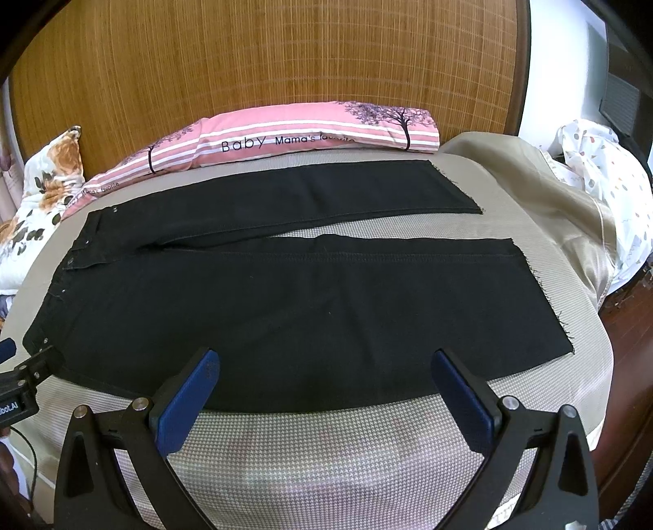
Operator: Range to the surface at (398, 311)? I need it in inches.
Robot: 9.3 in
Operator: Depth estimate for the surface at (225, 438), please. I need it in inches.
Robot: 6.2 in
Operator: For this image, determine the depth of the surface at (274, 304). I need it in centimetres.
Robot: 24.3 cm
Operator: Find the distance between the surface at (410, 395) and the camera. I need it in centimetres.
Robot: 18.1 cm
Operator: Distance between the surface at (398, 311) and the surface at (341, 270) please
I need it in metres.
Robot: 0.077 m
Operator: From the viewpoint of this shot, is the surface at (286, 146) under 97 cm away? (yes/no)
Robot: Yes
